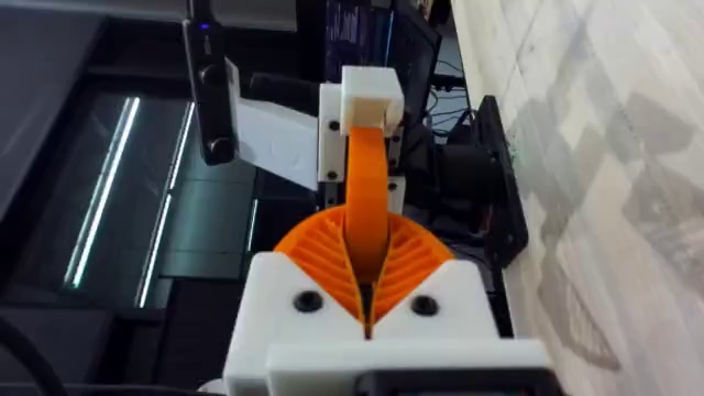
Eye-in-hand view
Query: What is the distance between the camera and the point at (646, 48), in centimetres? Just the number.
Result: 24.3
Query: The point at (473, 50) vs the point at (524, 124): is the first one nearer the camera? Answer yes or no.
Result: No
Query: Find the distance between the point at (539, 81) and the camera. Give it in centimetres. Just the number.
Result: 37.3
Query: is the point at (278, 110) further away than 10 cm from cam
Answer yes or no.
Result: Yes
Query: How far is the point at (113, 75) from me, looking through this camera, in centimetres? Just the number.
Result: 302.1
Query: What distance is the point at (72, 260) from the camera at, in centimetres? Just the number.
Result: 254.1
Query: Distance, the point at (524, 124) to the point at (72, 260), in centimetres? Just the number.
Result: 295.1
